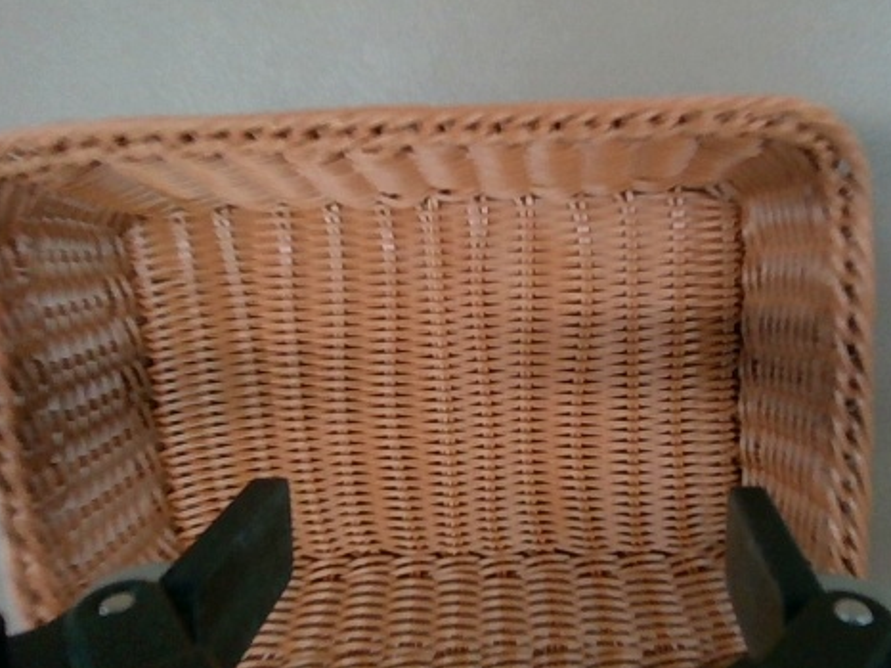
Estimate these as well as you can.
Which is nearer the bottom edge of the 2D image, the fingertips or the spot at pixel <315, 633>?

The spot at pixel <315, 633>

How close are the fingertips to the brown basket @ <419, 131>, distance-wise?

About 6.1 inches

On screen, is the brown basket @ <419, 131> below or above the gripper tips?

Above

